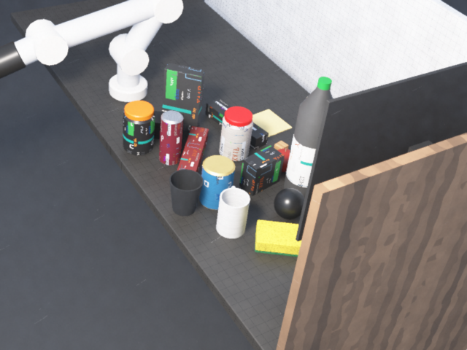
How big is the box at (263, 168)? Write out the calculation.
Real size ~ 11.9 cm
Edges: (239, 182), (283, 158)
Apparent size = sqrt((283 - 239)**2 + (182 - 158)**2) = 50 px
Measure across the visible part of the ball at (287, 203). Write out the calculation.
Real size ~ 7.0 cm
Edges: (285, 218), (291, 188)
Apparent size = sqrt((291 - 285)**2 + (218 - 188)**2) = 31 px
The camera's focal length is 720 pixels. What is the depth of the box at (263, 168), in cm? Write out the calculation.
Distance from the camera = focal length * real size / apparent size = 720 * 11.9 / 50 = 171.4 cm
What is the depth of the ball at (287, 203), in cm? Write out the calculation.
Distance from the camera = focal length * real size / apparent size = 720 * 7.0 / 31 = 162.6 cm
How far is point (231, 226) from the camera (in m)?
1.583
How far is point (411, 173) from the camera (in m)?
1.153
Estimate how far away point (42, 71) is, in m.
3.408
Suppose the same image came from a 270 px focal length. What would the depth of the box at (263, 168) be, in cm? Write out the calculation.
Distance from the camera = focal length * real size / apparent size = 270 * 11.9 / 50 = 64.3 cm
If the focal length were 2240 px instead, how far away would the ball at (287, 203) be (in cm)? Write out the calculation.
Distance from the camera = focal length * real size / apparent size = 2240 * 7.0 / 31 = 505.8 cm
